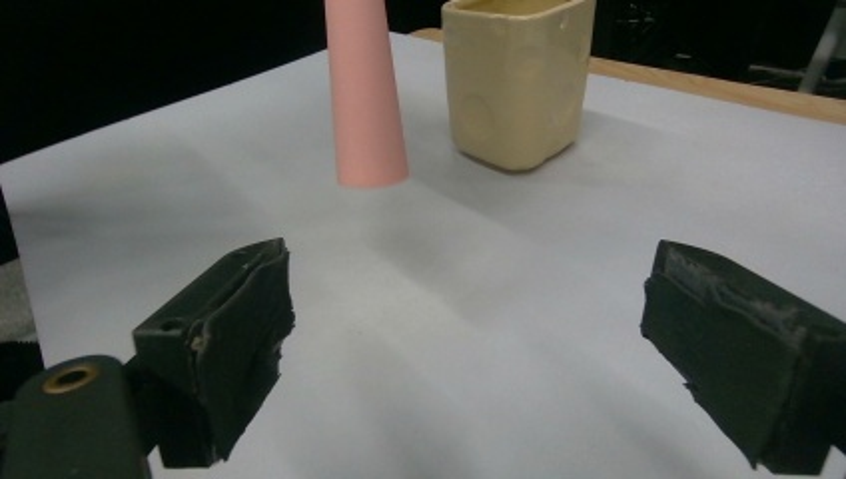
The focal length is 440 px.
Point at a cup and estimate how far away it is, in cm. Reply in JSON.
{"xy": [515, 40], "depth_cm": 25.6}
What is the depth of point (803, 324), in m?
0.06
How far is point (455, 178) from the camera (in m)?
0.33
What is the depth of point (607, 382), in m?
0.19
